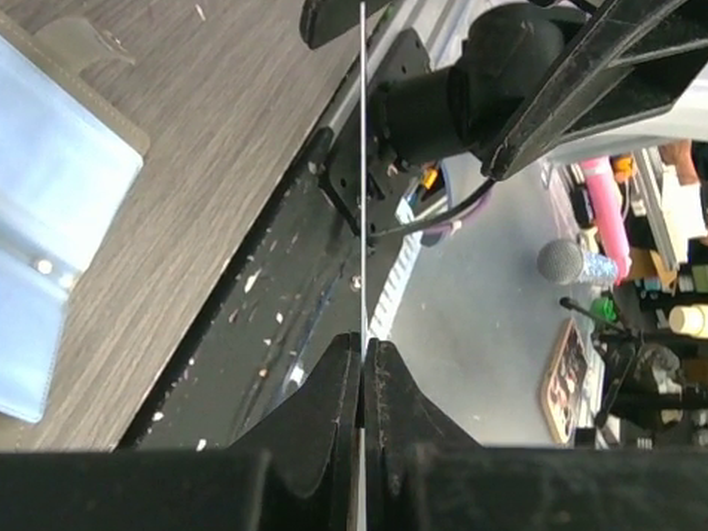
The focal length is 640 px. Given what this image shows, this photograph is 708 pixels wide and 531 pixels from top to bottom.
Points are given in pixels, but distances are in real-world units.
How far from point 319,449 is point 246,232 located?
0.282m

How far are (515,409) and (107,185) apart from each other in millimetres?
465

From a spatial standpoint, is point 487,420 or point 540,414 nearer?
point 487,420

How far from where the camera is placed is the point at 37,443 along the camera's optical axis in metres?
0.246

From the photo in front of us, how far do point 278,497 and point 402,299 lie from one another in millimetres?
435

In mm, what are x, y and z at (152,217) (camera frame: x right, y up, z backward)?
(-94, 22, -304)

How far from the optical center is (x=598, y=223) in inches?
34.68

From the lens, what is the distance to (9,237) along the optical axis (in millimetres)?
236

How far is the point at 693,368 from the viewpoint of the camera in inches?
133.03

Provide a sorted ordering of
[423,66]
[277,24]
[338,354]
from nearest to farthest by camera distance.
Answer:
[338,354] → [277,24] → [423,66]

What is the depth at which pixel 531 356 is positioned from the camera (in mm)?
674

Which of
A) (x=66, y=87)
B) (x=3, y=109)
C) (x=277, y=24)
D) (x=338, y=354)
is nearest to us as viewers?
(x=338, y=354)

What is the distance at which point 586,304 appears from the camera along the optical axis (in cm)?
85.2

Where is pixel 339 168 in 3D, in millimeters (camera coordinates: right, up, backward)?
(-9, 62, -417)

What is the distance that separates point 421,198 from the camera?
0.513 metres

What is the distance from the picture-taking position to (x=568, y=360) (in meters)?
0.740

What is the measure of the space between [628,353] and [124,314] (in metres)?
0.711

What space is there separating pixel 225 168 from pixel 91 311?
0.111m

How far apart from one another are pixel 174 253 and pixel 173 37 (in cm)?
11.1

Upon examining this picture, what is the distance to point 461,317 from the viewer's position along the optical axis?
1.805ft

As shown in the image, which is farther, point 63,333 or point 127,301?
point 127,301

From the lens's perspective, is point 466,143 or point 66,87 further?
point 466,143

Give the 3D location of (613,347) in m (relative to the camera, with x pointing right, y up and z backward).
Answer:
(0.342, -0.108, -0.835)
